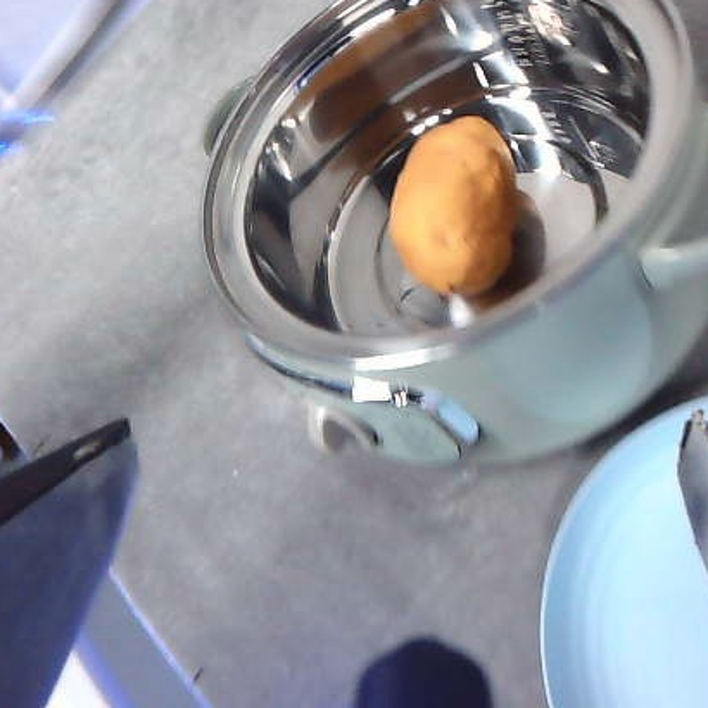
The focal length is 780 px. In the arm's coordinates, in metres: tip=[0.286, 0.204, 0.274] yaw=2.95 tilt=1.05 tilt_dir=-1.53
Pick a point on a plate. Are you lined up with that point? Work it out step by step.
Plate: at (636, 629)
Spot straight below the gripper: (629, 692)
Offset right in the image ≈ 0.008 m
Offset up in the image ≈ 0.024 m
Image right, in the arm's axes = (cos(yaw), sin(yaw)) = (cos(2.95), sin(2.95)) = (-0.982, 0.190)
Image up, in the arm's axes = (-sin(yaw), cos(yaw)) = (-0.190, -0.982)
Move = offset right * image right + offset up * image up = 0.008 * (-0.982, 0.190) + 0.024 * (-0.190, -0.982) = (-0.012, -0.022) m
Goal = tip + move = (0.286, 0.204) + (-0.012, -0.022) = (0.274, 0.182) m
Length of the move = sqrt((-0.012)^2 + (-0.022)^2) = 0.025 m
Lined up (within 0.02 m)? 0.025 >= 0.02, so no
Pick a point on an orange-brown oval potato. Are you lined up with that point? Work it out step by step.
Orange-brown oval potato: at (456, 199)
Spot straight below the gripper: (629, 692)
Offset right in the image ≈ -0.031 m
Offset up in the image ≈ 0.194 m
Image right, in the arm's axes = (cos(yaw), sin(yaw)) = (cos(2.95), sin(2.95)) = (-0.982, 0.190)
Image up, in the arm's axes = (-sin(yaw), cos(yaw)) = (-0.190, -0.982)
Move = offset right * image right + offset up * image up = -0.031 * (-0.982, 0.190) + 0.194 * (-0.190, -0.982) = (-0.006, -0.196) m
Goal = tip + move = (0.286, 0.204) + (-0.006, -0.196) = (0.280, 0.008) m
Length of the move = sqrt((-0.006)^2 + (-0.196)^2) = 0.196 m
Lined up (within 0.02 m)? 0.196 >= 0.02, so no
